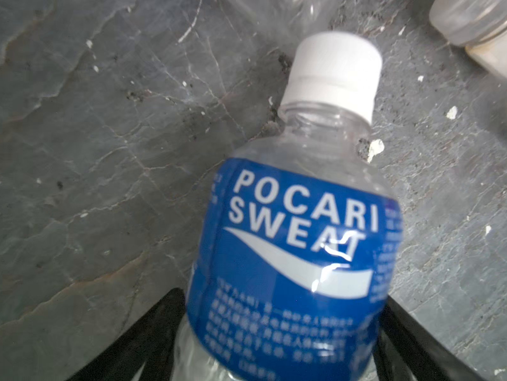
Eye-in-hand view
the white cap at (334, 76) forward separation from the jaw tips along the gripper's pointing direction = 14 millimetres.
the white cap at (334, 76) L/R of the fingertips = Right.
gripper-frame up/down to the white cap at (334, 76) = 85 millimetres up.
